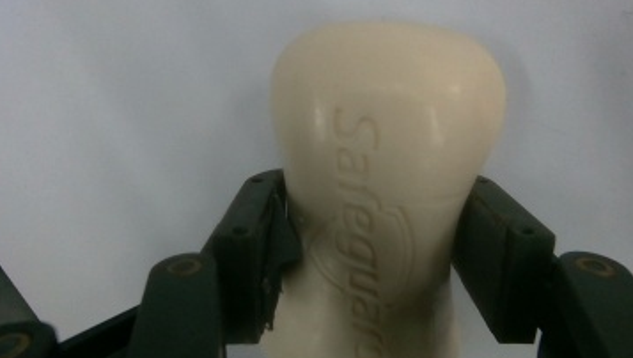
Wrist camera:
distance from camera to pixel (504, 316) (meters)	0.072
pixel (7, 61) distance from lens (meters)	0.119
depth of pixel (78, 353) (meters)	0.061
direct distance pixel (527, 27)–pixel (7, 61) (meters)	0.148
